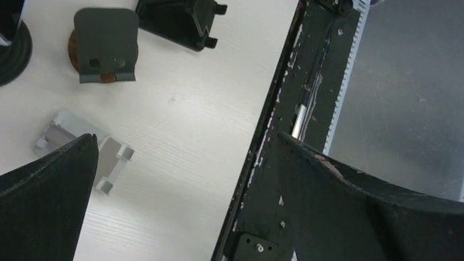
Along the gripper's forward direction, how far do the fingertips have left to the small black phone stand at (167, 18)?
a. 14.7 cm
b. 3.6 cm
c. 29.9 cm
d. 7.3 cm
c.
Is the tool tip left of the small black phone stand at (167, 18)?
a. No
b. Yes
a.
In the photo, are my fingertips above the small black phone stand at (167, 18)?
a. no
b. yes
a.
